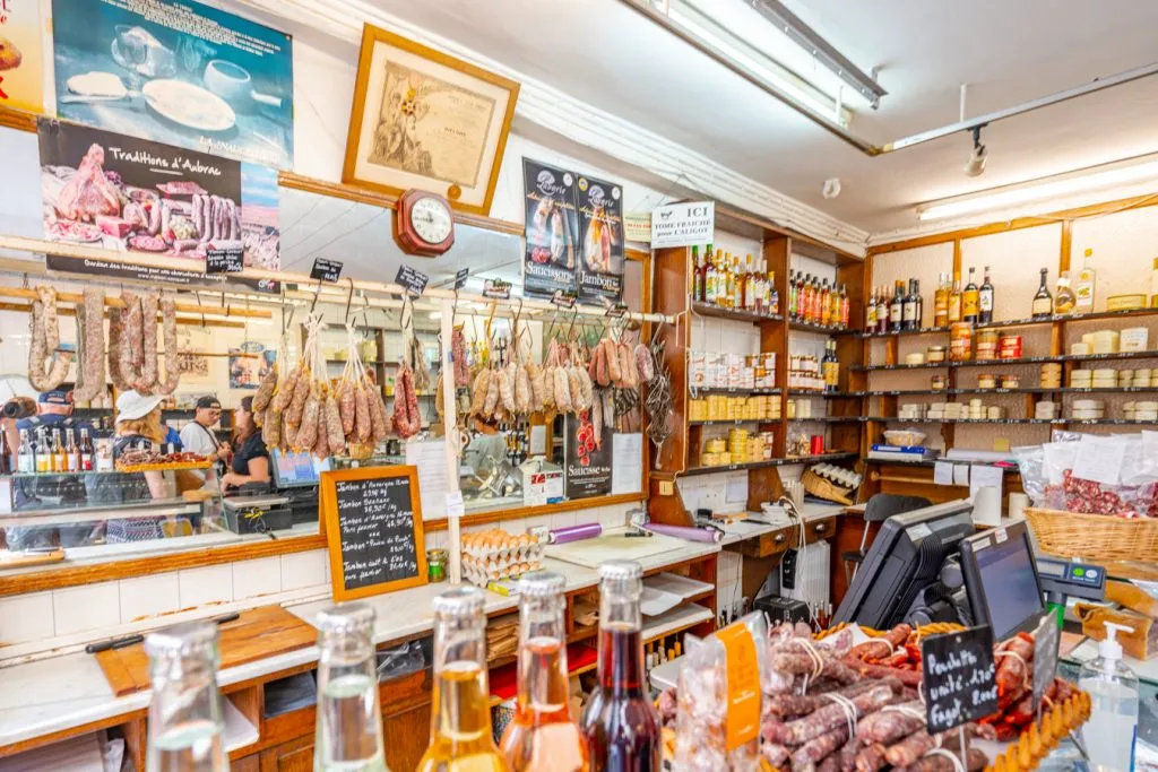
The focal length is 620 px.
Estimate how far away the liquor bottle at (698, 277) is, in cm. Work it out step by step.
Endpoints: (699, 246), (698, 301)
Physical span ≈ 33.4 cm
Span in pixels = √((699 − 698)² + (301 − 246)²) = 55 px
Depth = focal length × physical span ÷ span in pixels = 620 × 33.4 ÷ 55 = 376.5 cm
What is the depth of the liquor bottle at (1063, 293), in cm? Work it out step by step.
Endpoints: (1065, 271), (1065, 314)
Physical span ≈ 29.8 cm
Span in pixels = 314 − 271 = 43 px
Depth = focal length × physical span ÷ span in pixels = 620 × 29.8 ÷ 43 = 429.7 cm
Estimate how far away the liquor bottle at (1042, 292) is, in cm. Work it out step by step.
Endpoints: (1044, 267), (1041, 318)
Physical span ≈ 35.3 cm
Span in pixels = √((1044 − 1041)² + (318 − 267)²) = 51 px
Depth = focal length × physical span ÷ span in pixels = 620 × 35.3 ÷ 51 = 429.1 cm
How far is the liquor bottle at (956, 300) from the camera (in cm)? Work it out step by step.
Endpoints: (956, 276), (954, 322)
Physical span ≈ 35.5 cm
Span in pixels = √((956 − 954)² + (322 − 276)²) = 46 px
Depth = focal length × physical span ÷ span in pixels = 620 × 35.5 ÷ 46 = 478.5 cm
